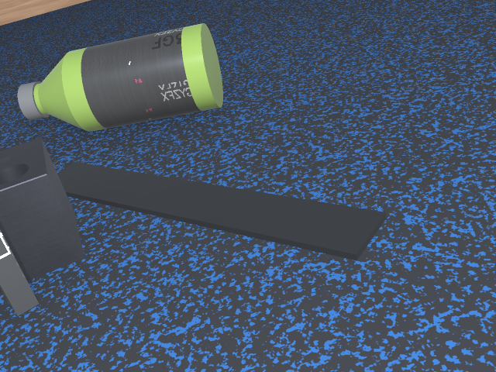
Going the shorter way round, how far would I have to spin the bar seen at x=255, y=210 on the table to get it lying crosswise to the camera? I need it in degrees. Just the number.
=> 34
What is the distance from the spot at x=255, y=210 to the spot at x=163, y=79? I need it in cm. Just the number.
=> 16.1
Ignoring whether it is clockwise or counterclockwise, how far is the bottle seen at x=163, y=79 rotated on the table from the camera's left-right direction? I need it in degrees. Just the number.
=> 3
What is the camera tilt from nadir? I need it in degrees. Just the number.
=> 61
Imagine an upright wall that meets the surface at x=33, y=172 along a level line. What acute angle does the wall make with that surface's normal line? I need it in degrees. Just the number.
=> 1
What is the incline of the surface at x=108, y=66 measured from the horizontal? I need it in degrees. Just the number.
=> 47
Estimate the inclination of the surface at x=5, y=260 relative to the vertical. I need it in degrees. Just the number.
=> 0
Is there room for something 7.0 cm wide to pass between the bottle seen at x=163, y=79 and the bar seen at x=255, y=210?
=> no
